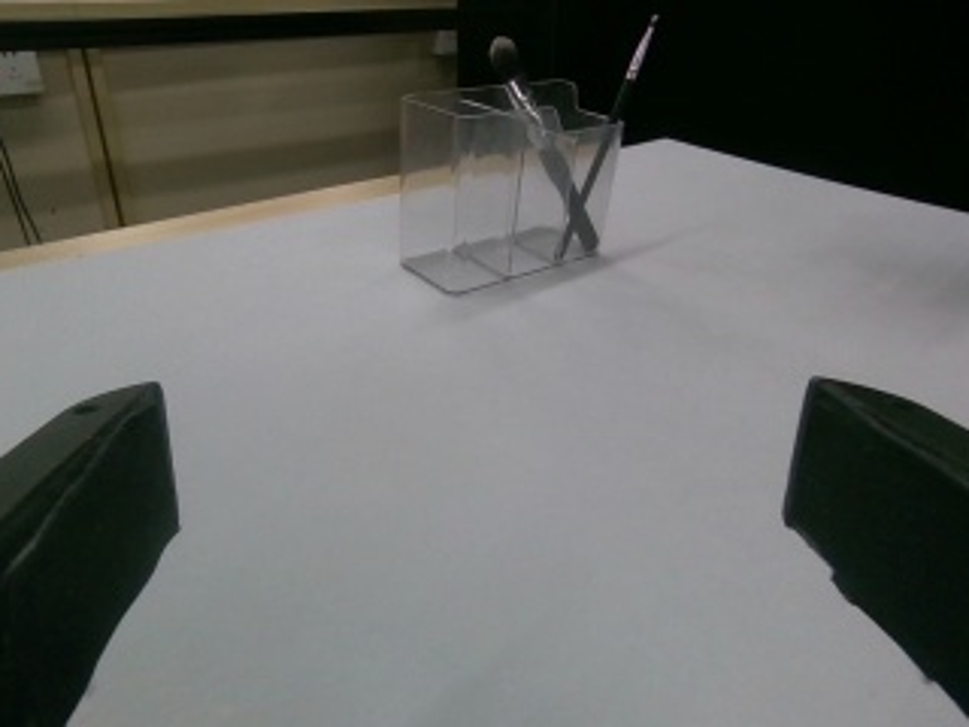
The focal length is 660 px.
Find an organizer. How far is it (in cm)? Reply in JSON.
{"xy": [501, 192], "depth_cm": 36.0}
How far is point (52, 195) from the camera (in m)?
1.332
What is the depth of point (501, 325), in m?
0.352
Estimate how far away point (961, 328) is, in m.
0.365
